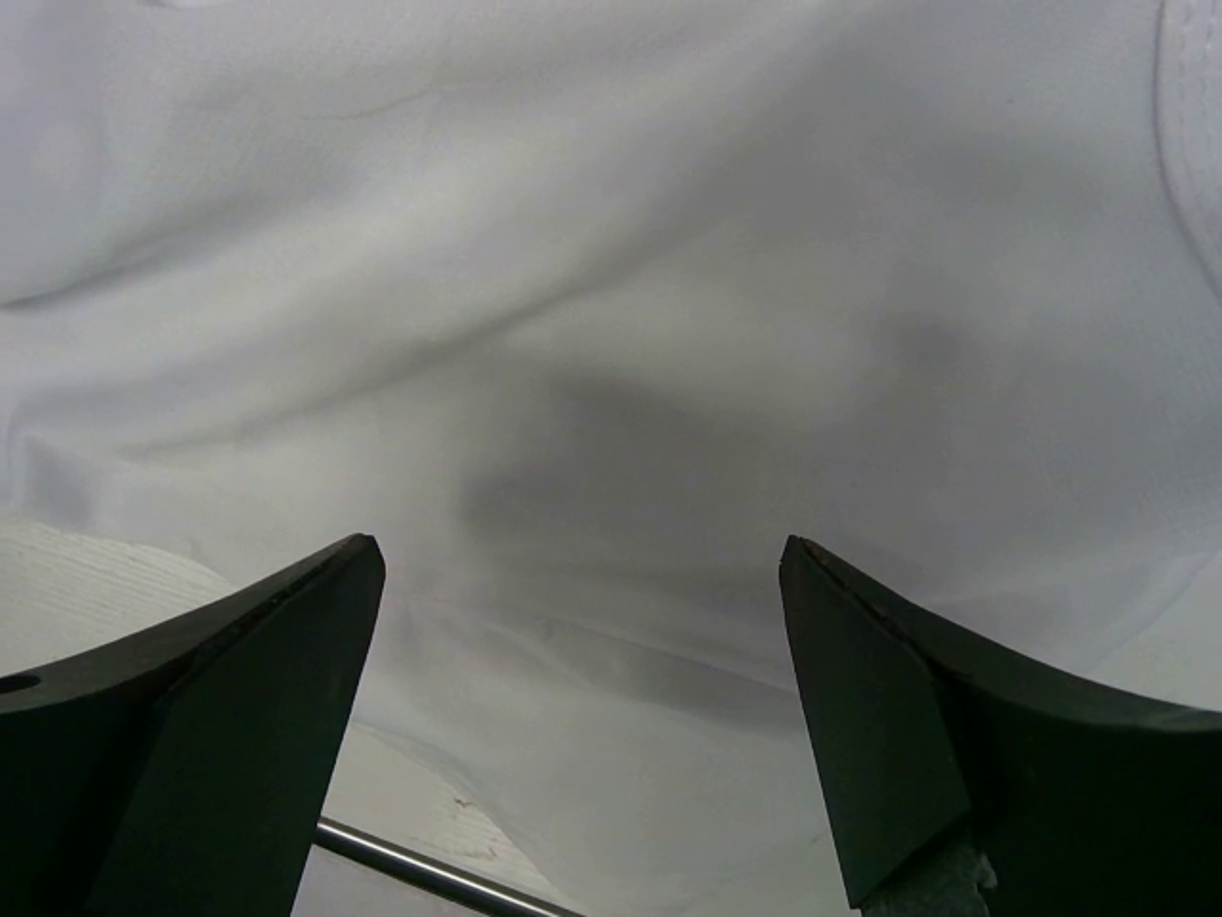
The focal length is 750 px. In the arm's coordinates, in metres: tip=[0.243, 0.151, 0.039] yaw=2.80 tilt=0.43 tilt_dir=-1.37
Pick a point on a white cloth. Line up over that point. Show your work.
White cloth: at (579, 300)
Spot straight below the gripper: (615, 477)
Gap right in the image ≈ -0.008 m
Gap up in the image ≈ 0.042 m
Image right, in the arm's axes = (cos(yaw), sin(yaw)) = (cos(2.80), sin(2.80)) = (-0.942, 0.335)
Image up, in the arm's axes = (-sin(yaw), cos(yaw)) = (-0.335, -0.942)
Move = gap right · image right + gap up · image up = -0.008 · (-0.942, 0.335) + 0.042 · (-0.335, -0.942) = (-0.007, -0.042) m
Goal = tip + move = (0.243, 0.151) + (-0.007, -0.042) = (0.236, 0.109) m
Length of the move = √((-0.007)² + (-0.042)²) = 0.043 m
Already lined up (within 0.02 m)? 0.043 ≥ 0.02, so no
